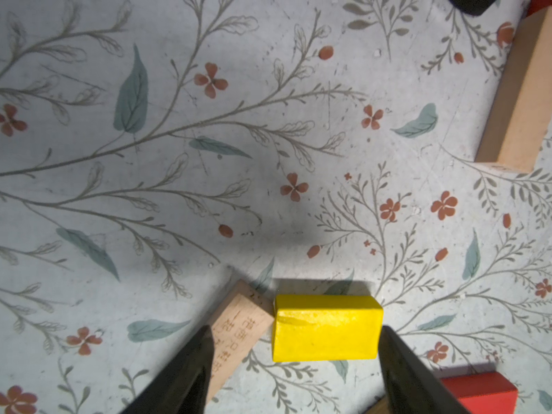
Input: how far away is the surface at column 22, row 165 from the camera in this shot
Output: about 11.2 centimeters
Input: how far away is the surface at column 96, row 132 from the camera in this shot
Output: about 11.1 centimeters
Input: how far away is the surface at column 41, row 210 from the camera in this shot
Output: about 11.5 centimeters
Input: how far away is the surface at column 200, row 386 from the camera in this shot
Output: about 8.8 centimeters
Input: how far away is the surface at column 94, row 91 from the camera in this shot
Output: about 10.9 centimeters
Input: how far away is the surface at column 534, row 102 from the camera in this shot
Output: about 11.0 centimeters
